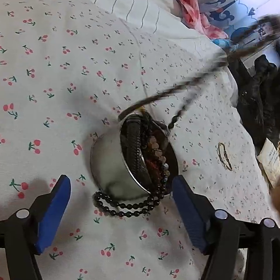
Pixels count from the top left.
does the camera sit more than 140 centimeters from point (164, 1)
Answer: no
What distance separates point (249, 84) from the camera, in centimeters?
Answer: 79.0 centimeters
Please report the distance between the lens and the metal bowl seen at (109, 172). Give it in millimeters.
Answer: 167 millimeters
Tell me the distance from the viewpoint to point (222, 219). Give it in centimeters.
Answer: 7.7 centimeters
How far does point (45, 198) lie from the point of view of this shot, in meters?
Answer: 0.084 meters
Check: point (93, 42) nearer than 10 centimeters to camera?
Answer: no
